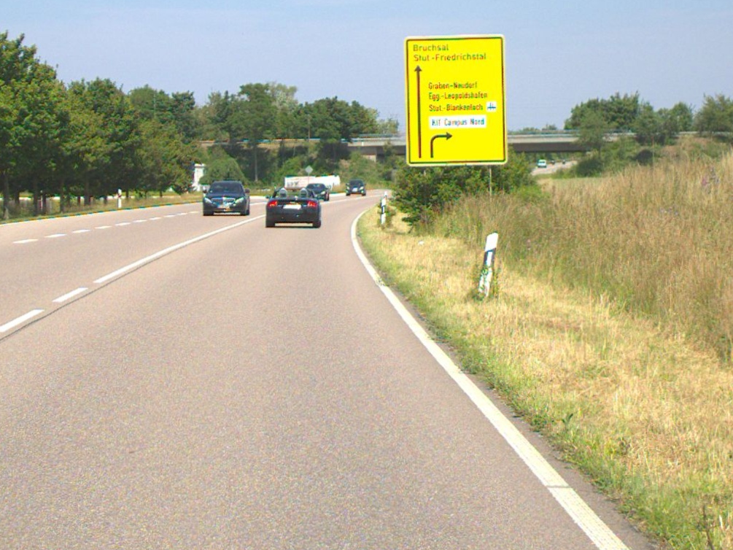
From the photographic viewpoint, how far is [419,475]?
1297 centimetres

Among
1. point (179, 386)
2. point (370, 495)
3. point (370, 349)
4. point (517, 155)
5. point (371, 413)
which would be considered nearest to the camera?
point (370, 495)

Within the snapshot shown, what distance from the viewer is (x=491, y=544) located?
34.8 ft

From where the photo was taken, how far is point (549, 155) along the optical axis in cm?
7031

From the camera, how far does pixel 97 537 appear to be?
1065 centimetres

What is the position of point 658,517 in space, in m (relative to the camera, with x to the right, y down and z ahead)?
(1.30, 1.08, 11.26)

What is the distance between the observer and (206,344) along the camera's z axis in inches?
896

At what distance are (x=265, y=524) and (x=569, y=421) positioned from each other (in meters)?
4.56

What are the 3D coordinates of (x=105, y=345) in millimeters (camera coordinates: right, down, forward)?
(-2354, 632, 22506)

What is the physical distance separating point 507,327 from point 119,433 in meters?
10.0

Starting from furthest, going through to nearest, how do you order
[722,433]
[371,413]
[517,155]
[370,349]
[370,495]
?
[517,155], [370,349], [371,413], [722,433], [370,495]

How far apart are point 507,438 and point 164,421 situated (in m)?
2.23

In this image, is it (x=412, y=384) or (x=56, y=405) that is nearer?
(x=56, y=405)

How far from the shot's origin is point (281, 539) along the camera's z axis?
10.7 meters

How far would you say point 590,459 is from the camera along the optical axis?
44.8 feet

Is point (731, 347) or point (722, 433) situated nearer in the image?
point (722, 433)

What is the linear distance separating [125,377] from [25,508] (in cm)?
743

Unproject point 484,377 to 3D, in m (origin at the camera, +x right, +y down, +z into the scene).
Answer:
(0.91, 0.78, 19.34)

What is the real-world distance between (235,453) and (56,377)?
5.02 meters

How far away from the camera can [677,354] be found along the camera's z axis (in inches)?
884

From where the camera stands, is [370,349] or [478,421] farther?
[370,349]

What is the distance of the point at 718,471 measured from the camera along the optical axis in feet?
43.4

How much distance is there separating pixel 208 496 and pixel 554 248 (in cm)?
2840
